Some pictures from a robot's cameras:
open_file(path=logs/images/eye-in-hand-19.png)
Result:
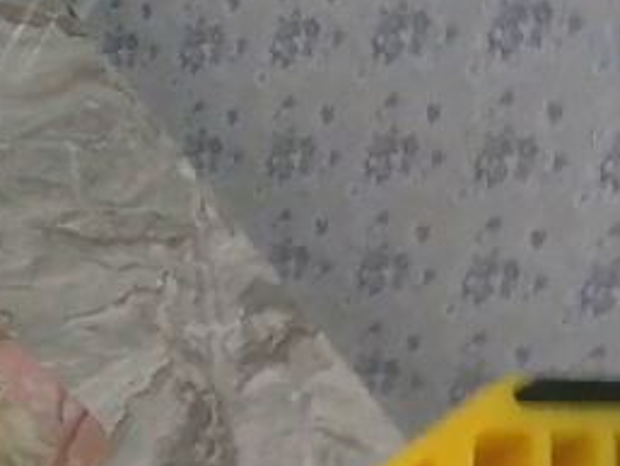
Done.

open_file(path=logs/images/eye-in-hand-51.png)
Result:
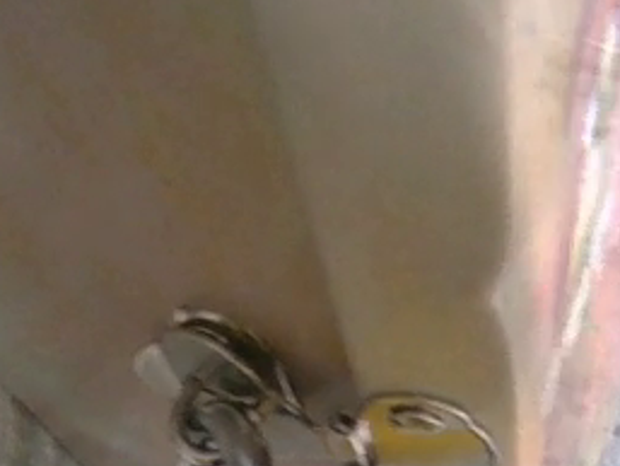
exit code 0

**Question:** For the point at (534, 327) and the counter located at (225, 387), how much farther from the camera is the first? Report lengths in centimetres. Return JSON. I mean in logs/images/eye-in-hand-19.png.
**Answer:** {"value_cm": 9.3}

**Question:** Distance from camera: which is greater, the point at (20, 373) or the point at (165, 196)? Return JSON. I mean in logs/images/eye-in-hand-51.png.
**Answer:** {"value": "point at (20, 373)"}

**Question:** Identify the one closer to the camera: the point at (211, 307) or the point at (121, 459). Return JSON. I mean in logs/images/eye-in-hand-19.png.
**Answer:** {"value": "point at (121, 459)"}

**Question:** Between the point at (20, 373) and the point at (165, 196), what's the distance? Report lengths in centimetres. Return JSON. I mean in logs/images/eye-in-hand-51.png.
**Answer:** {"value_cm": 6.9}

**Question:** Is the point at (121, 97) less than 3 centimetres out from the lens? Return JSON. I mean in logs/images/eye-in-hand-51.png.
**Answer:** {"value": false}

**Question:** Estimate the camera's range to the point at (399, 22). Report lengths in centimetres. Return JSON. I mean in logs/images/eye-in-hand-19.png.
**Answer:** {"value_cm": 69.6}

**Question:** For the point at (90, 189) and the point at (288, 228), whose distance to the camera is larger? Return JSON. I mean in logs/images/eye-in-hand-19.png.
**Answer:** {"value": "point at (288, 228)"}

